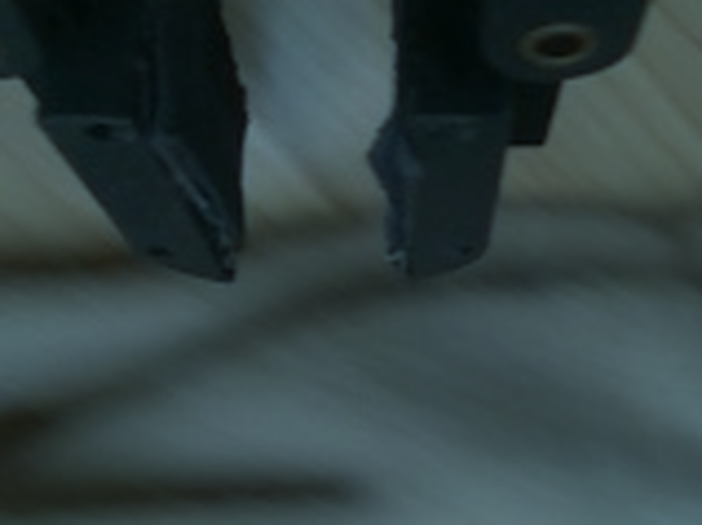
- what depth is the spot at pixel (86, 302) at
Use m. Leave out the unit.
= 0.131
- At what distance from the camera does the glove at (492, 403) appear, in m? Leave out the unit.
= 0.119
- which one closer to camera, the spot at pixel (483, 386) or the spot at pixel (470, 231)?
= spot at pixel (470, 231)
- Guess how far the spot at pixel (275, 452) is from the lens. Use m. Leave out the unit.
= 0.121
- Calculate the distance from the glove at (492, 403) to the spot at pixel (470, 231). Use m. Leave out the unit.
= 0.038
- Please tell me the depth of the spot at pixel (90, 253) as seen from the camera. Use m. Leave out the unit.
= 0.132
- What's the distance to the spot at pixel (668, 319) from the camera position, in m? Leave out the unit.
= 0.120
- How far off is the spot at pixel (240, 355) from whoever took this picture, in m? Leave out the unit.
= 0.124
